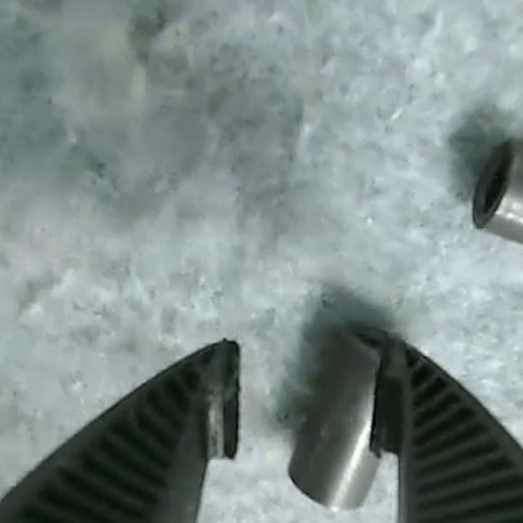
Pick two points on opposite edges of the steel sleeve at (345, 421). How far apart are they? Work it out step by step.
Actual size ≈ 3.4 cm
Opposite edges: (322, 504), (368, 344)
Size in pixels = √((368 - 322)² + (504 - 344)²) = 166 px
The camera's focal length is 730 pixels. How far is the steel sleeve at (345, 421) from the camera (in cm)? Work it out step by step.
Distance from the camera = focal length · actual size / size in pixels = 730 · 3.4 / 166 = 15.0 cm
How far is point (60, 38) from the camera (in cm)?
14.3
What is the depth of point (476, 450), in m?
0.098
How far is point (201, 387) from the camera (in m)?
0.106
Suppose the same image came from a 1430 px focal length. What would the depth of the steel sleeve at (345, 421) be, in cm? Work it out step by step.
Distance from the camera = focal length · actual size / size in pixels = 1430 · 3.4 / 166 = 29.3 cm
